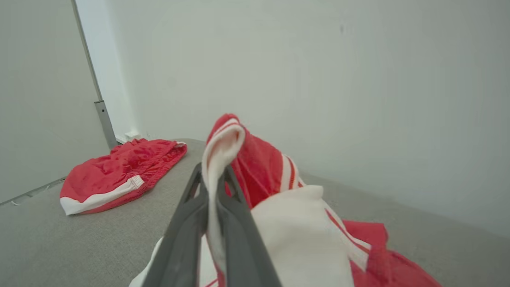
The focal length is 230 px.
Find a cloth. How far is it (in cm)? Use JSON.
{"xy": [108, 181], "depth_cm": 40.4}
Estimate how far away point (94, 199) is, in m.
0.348
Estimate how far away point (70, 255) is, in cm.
28.8
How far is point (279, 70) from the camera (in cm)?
54.7
